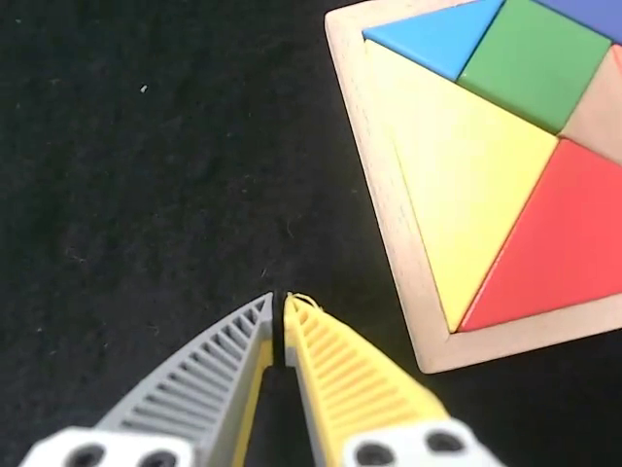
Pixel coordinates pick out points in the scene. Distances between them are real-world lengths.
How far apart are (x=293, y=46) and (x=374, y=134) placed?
0.042 m

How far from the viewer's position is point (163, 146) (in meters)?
0.149

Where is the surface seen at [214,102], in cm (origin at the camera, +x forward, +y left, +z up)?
(15.0, 2.9, 4.2)

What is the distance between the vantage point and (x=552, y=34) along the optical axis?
0.144 metres

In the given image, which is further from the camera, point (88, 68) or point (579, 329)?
point (88, 68)

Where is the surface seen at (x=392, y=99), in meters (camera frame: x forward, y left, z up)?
(0.146, -0.030, 0.042)

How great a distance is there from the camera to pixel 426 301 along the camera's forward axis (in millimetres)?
134

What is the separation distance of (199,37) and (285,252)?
0.264ft

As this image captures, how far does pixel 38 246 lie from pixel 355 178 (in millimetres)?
107

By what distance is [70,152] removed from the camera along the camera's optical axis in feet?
0.493

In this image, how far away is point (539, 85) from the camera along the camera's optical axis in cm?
14.1

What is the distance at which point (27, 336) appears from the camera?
143 millimetres

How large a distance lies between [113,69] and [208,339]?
0.103 meters

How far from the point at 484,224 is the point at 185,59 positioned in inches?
4.45

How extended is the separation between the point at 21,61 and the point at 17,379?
4.26 inches

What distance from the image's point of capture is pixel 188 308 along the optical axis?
0.141m

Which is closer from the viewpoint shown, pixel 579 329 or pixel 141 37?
pixel 579 329

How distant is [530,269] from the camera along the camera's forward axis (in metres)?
0.133

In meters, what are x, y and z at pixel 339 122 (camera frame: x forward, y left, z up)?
(0.146, -0.013, 0.035)

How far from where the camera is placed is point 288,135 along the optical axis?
0.147 meters
